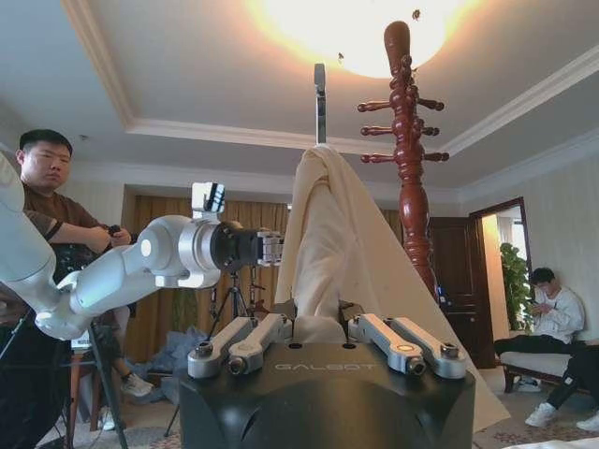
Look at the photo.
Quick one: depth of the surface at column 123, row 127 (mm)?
roughly 3439 millimeters
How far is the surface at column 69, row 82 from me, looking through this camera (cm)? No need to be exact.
roughly 276 centimeters
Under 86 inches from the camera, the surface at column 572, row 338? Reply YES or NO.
NO
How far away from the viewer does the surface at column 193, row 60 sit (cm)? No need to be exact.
roughly 266 centimeters
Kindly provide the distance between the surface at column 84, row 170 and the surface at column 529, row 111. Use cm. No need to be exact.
roughly 465 centimeters
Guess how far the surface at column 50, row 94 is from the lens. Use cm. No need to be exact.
roughly 291 centimeters
